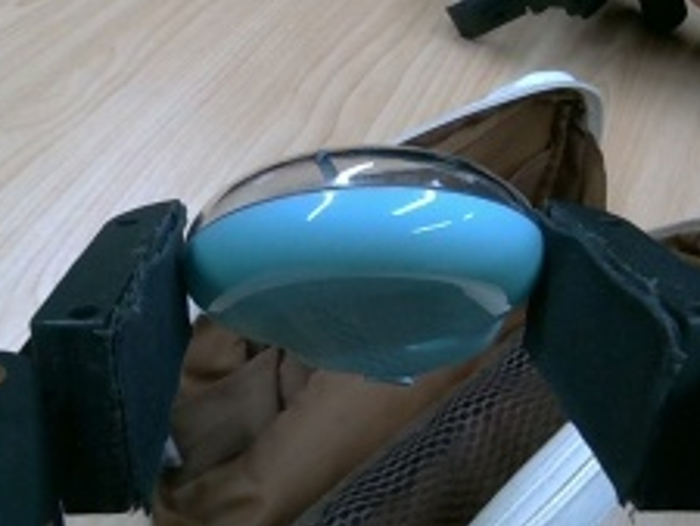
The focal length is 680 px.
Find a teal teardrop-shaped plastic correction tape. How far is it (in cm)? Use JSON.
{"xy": [365, 250], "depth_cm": 8.7}
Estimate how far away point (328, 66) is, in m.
0.379
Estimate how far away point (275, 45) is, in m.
0.382
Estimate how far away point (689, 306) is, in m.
0.074
